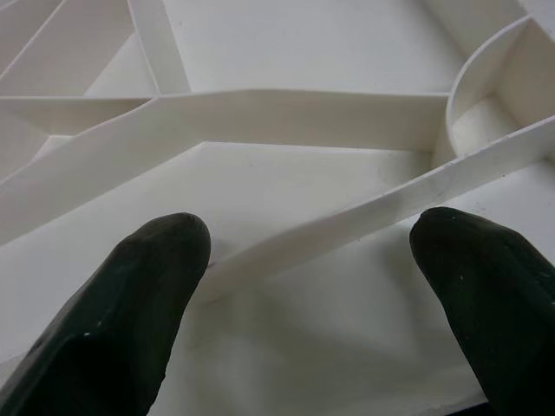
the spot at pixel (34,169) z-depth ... 6 inches
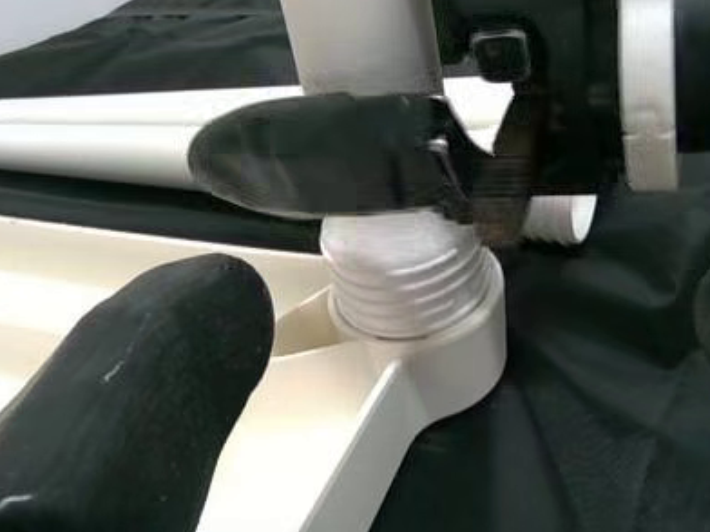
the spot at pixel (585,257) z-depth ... 9 inches
